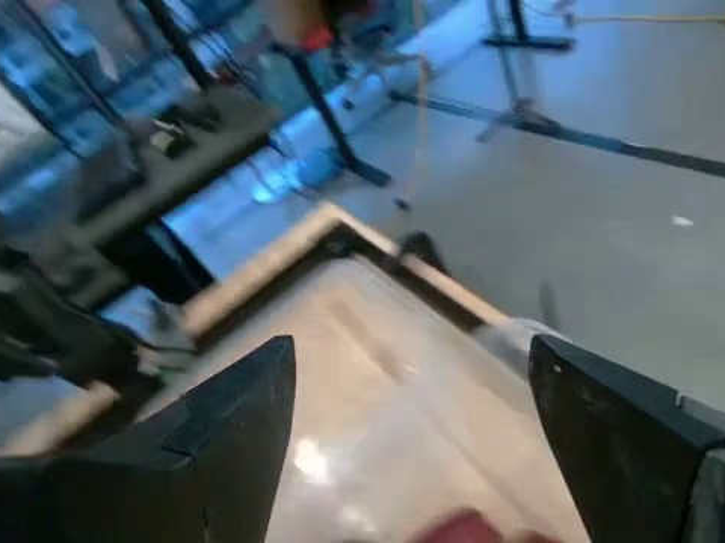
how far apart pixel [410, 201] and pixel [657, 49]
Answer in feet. 5.0
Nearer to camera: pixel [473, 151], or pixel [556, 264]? pixel [556, 264]
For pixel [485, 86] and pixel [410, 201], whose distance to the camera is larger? pixel [485, 86]
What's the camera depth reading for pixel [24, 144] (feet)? 9.1
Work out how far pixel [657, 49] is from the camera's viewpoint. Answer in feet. 8.1
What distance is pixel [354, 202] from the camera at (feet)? 8.7
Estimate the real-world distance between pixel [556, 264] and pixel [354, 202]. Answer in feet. 4.0
